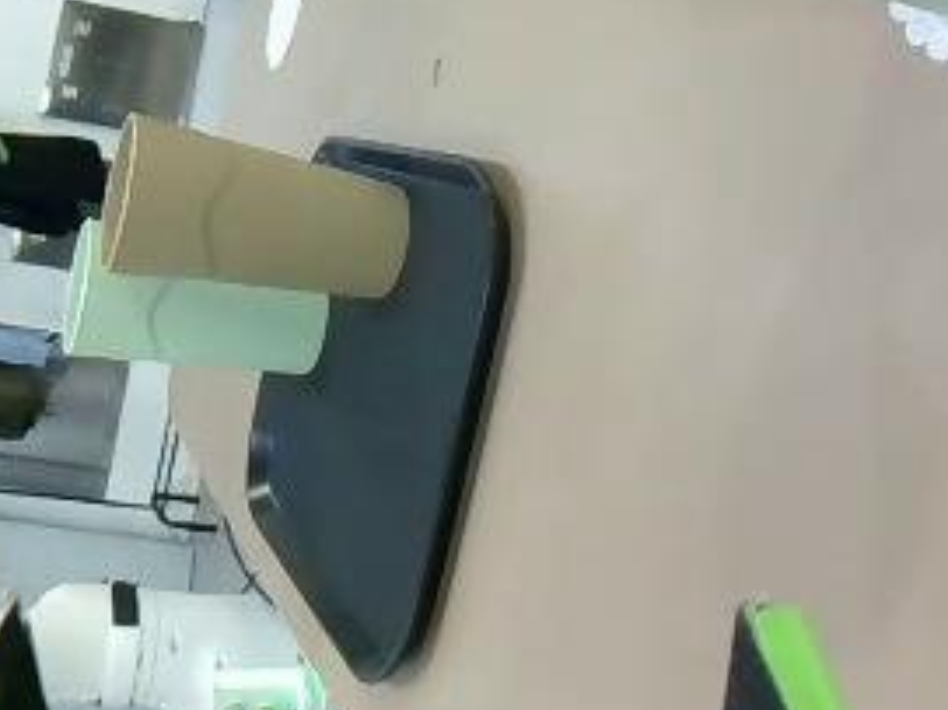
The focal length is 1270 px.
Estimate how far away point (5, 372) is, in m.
4.37
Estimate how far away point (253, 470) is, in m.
0.88
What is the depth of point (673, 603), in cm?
40.5
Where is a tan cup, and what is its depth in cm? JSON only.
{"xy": [201, 204], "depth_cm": 63.9}
